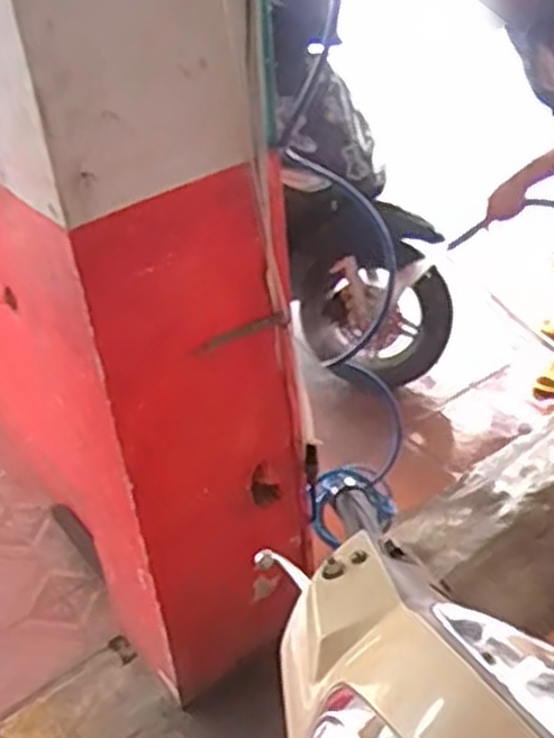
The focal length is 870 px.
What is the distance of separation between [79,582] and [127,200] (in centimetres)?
114.9

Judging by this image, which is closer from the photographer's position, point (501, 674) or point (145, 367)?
point (501, 674)

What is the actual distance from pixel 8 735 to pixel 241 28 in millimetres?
1375

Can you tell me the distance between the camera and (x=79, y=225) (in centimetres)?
110.9

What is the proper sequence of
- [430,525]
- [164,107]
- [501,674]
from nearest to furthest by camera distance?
[501,674]
[164,107]
[430,525]

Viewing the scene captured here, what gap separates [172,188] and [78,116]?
0.583 ft

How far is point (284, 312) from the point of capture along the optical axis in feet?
4.59

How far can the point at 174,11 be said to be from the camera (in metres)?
1.07

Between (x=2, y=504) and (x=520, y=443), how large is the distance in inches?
53.54

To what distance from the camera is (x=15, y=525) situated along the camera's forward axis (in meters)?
2.18

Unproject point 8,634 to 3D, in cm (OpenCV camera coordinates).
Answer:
(-59.3, 58.4, 191.0)

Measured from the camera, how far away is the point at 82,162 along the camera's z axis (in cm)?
108.6

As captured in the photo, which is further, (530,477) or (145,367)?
(530,477)

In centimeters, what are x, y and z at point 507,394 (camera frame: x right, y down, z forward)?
(65.1, 7.3, 248.6)

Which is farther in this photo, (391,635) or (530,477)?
(530,477)

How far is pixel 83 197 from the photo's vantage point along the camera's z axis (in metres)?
1.11

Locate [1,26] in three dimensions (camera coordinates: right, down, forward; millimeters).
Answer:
(-313, -390, 980)

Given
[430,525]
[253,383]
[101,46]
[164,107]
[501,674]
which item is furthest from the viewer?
[430,525]

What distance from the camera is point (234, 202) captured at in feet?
4.06

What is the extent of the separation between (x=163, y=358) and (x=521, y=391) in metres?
1.50

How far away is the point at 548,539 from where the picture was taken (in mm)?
2021

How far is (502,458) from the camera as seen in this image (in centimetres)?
229.1

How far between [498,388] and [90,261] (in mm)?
1596
